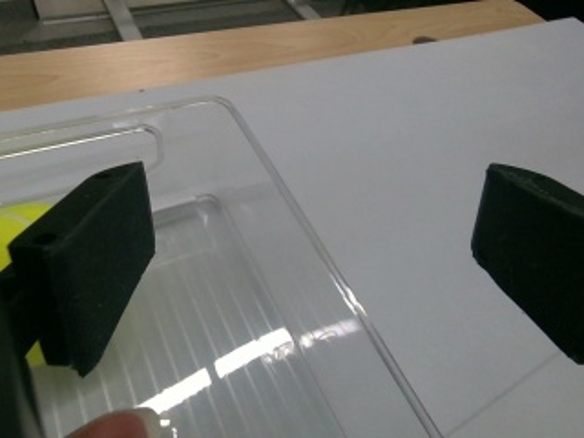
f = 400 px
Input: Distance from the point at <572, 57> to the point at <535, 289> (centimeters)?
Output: Roughly 54.4 cm
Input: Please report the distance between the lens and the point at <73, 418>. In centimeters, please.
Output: Roughly 16.7 cm
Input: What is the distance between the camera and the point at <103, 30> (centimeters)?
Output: Roughly 150.6 cm
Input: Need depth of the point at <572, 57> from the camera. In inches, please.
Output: Roughly 19.1 in
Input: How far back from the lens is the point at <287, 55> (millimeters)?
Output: Roughly 409 mm
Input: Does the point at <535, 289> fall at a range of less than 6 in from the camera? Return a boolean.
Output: True
